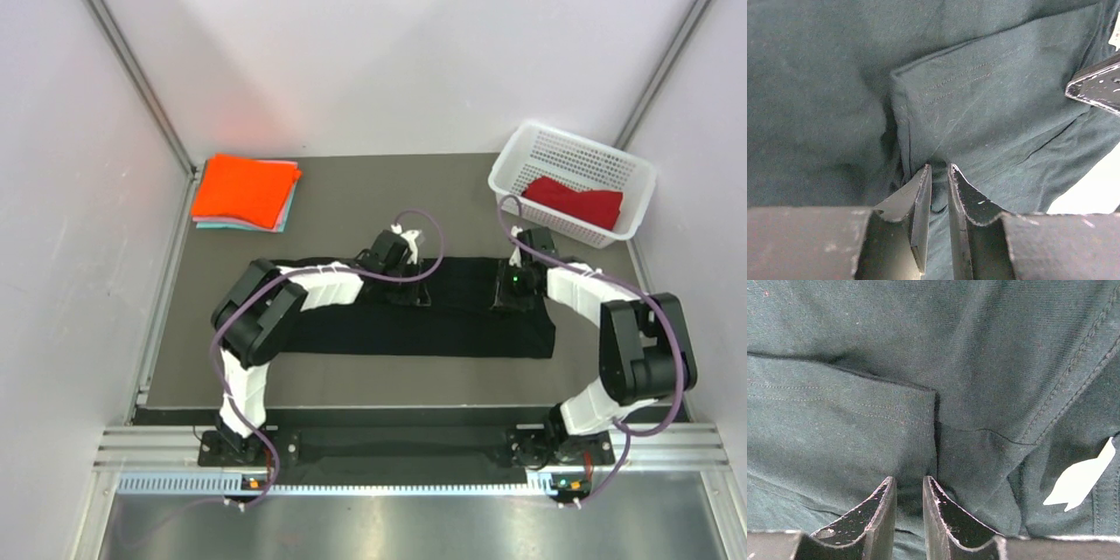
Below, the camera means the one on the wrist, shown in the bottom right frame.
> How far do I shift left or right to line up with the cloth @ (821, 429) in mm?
48 millimeters left
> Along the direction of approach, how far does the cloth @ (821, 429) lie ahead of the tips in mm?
19 millimeters
